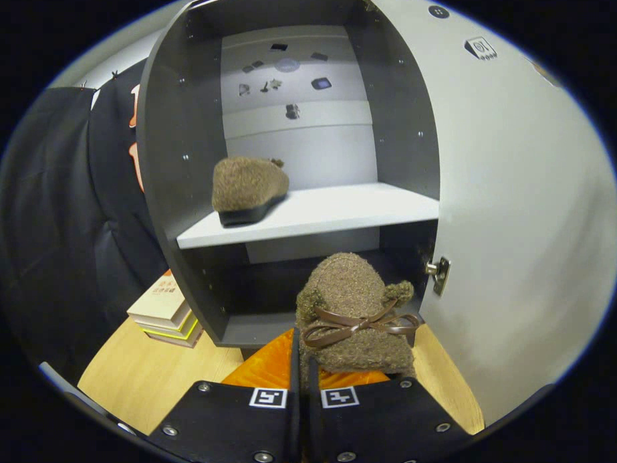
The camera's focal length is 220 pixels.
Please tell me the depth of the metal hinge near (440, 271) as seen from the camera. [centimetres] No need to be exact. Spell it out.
Twenty-four centimetres
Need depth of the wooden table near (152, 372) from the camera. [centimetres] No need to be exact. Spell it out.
Twenty-seven centimetres
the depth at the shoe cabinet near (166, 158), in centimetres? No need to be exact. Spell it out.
Twenty-two centimetres
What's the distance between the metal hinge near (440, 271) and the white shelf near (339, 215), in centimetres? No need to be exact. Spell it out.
Sixteen centimetres
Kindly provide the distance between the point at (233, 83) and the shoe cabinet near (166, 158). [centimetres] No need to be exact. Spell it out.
Thirty-five centimetres
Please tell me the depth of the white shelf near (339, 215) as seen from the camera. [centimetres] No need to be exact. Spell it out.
Twenty-four centimetres
